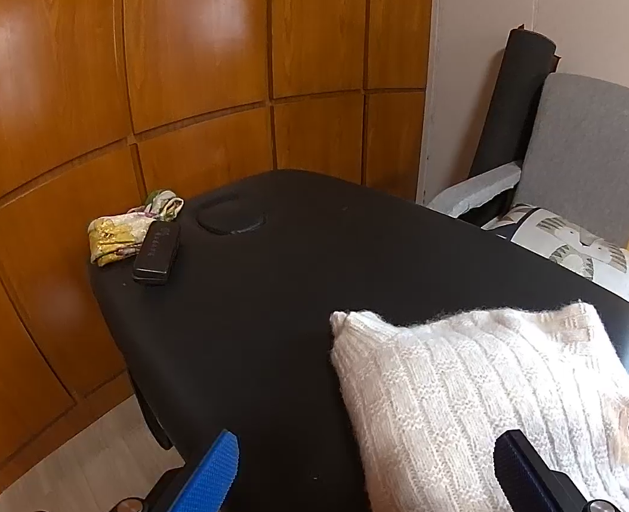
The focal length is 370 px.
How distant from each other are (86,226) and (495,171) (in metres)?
0.98

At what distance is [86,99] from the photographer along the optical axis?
0.53 meters

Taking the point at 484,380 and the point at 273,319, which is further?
the point at 273,319

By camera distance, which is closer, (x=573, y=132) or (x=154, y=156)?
(x=154, y=156)

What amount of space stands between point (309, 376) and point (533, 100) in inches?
40.93

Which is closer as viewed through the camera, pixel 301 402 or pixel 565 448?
pixel 565 448

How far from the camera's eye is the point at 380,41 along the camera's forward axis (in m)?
0.99

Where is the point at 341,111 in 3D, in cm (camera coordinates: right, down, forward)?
(6.5, -41.6, 99.7)

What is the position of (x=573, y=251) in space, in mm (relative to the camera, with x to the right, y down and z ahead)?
(570, -36, 676)

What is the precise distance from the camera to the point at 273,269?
1.547ft

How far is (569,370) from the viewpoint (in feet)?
0.76

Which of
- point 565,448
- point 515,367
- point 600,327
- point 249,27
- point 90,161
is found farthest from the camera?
point 249,27

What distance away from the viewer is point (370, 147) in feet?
3.71

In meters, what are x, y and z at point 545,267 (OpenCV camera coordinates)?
(0.344, 0.004, 0.476)

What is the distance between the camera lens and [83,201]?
0.60 meters

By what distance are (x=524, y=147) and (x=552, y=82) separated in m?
0.23

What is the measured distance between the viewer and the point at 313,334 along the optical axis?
0.36 meters

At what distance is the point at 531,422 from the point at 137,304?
41.4 cm

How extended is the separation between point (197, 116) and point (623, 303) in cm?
83.7

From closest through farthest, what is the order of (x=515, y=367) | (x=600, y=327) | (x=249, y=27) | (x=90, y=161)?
(x=515, y=367) → (x=600, y=327) → (x=90, y=161) → (x=249, y=27)

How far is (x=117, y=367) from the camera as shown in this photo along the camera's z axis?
0.78 m

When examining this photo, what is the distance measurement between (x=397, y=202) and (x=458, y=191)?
0.18m

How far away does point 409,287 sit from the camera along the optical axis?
43.2cm
